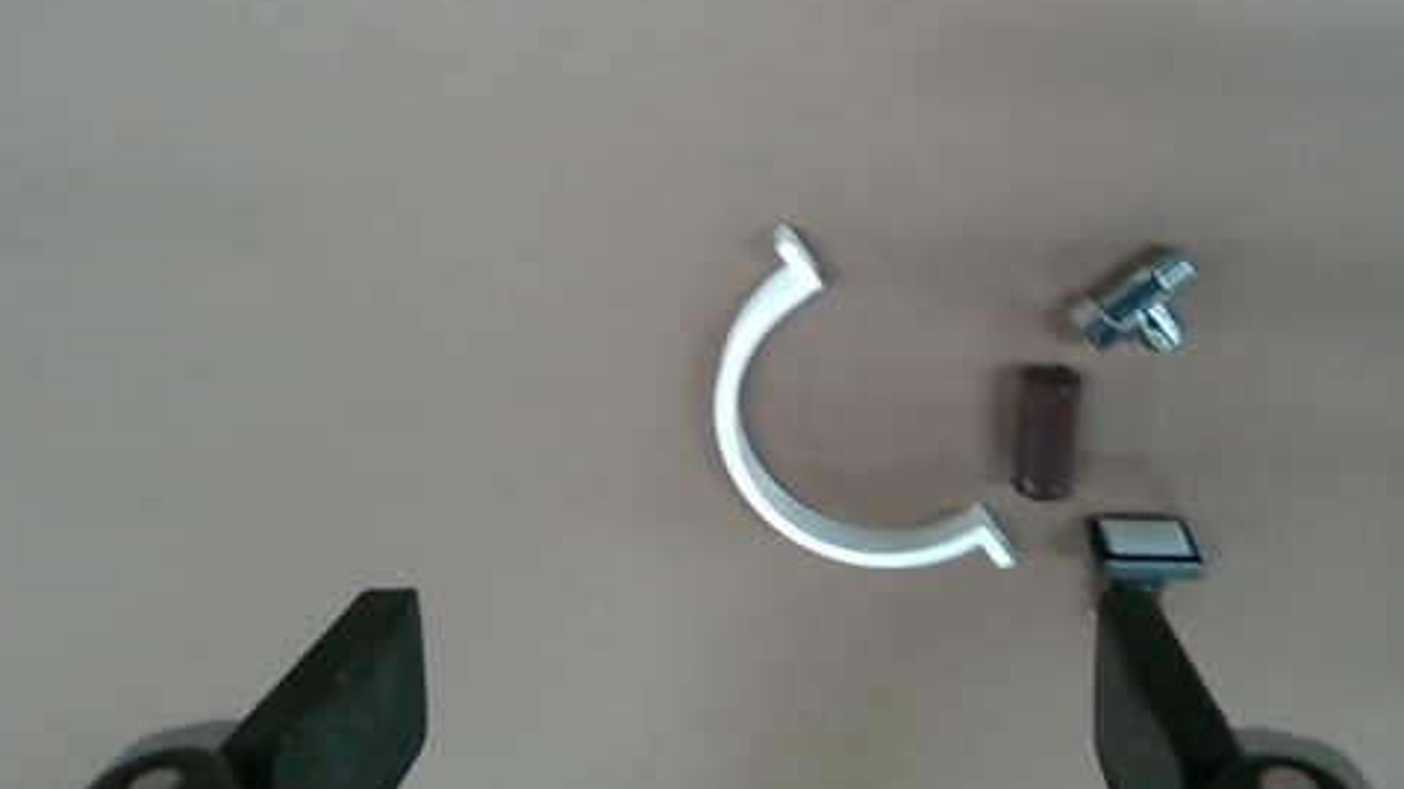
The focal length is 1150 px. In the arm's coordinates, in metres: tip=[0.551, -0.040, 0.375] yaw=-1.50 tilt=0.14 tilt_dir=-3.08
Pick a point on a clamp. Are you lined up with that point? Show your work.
Clamp: pixel (728, 422)
Where the gripper would land: (809, 180)
Offset right in the image ≈ -0.041 m
Offset up in the image ≈ -0.112 m
Image right, in the arm's axes = (cos(yaw), sin(yaw)) = (cos(-1.50), sin(-1.50)) = (0.071, -0.997)
Image up, in the arm's axes = (-sin(yaw), cos(yaw)) = (0.997, 0.071)
Move = offset right * image right + offset up * image up = -0.041 * (0.071, -0.997) + (-0.112) * (0.997, 0.071) = (-0.115, 0.033) m
New position = tip + move = (0.551, -0.040) + (-0.115, 0.033) = (0.436, -0.007) m
Length of the move = sqrt((-0.115)^2 + 0.033^2) = 0.120 m
Lined up (within 0.02 m)? 0.120 >= 0.02, so no
